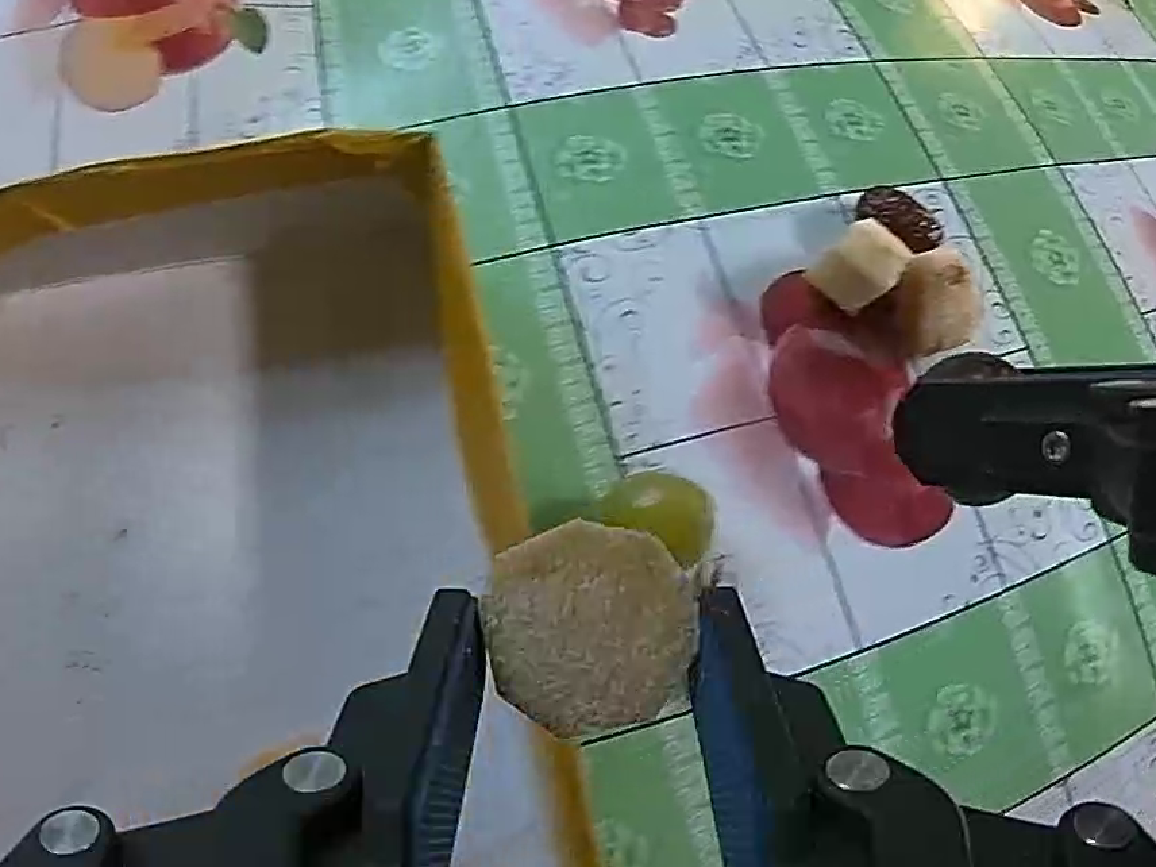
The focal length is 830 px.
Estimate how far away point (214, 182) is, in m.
0.19
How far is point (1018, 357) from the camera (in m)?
0.24
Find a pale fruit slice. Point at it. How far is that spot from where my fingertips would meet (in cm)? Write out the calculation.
Where the fingertips would meet: at (581, 616), depth ≈ 13.1 cm
Pale fruit slice: at (592, 636), depth ≈ 11.3 cm
Ahead = object depth - fingertip depth = 11.3 - 13.1 = -1.8 cm
Right of the fingertips ≈ 0.2 cm
Down from the fingertips ≈ -0.2 cm
Straight-line distance = sqrt(ahead^2 + right^2 + down^2) = sqrt((-1.8)^2 + 0.2^2 + (-0.2)^2) = 1.8 cm
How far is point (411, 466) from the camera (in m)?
0.21
